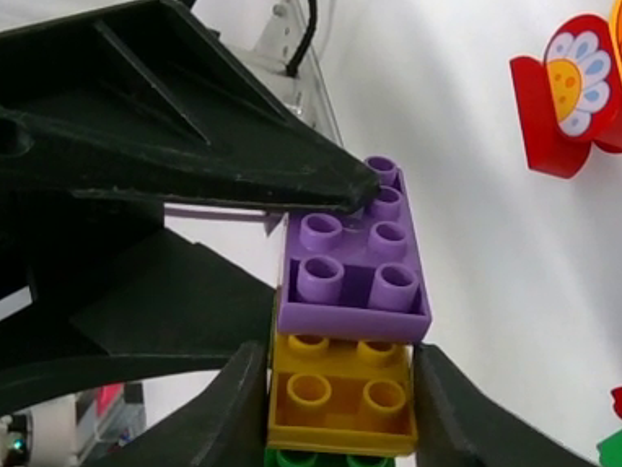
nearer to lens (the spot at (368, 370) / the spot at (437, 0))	the spot at (368, 370)
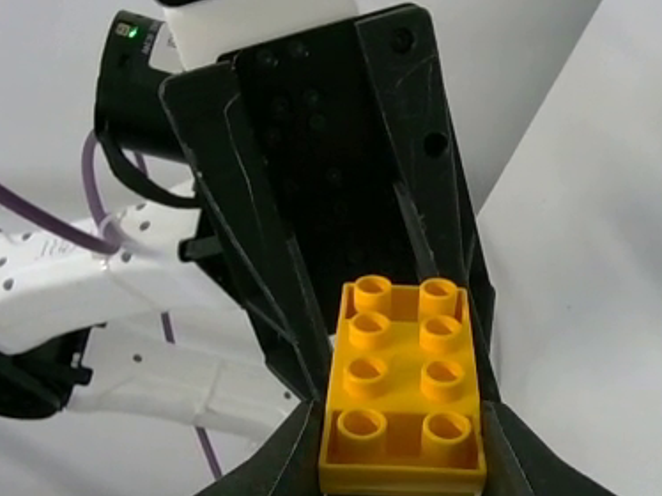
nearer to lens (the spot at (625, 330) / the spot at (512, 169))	the spot at (625, 330)
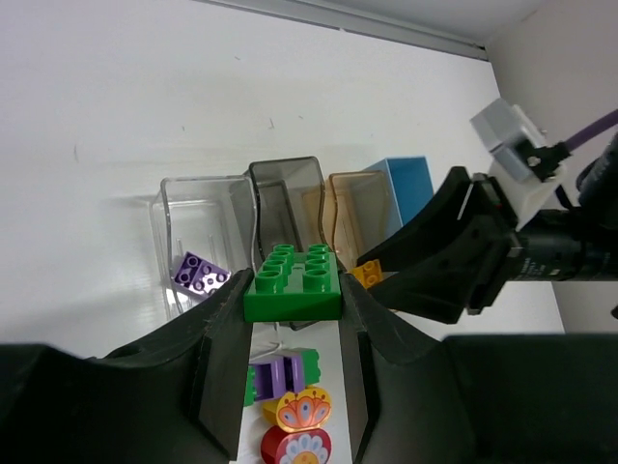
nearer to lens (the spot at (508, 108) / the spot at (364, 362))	the spot at (364, 362)
